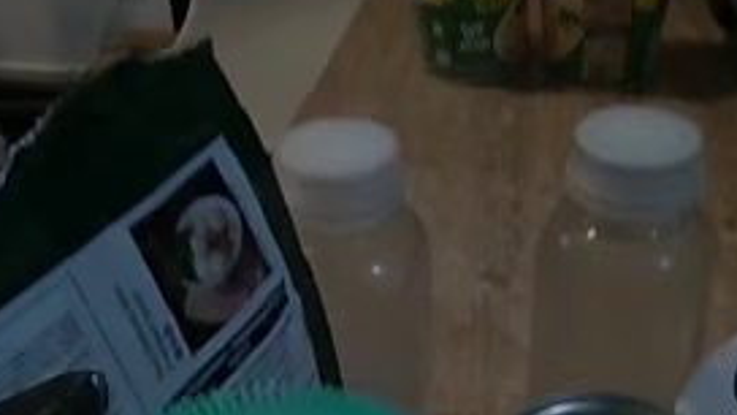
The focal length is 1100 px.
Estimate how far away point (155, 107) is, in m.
0.234
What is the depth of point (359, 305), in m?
0.301
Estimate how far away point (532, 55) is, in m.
0.616
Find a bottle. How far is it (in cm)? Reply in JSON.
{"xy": [627, 248], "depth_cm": 30.6}
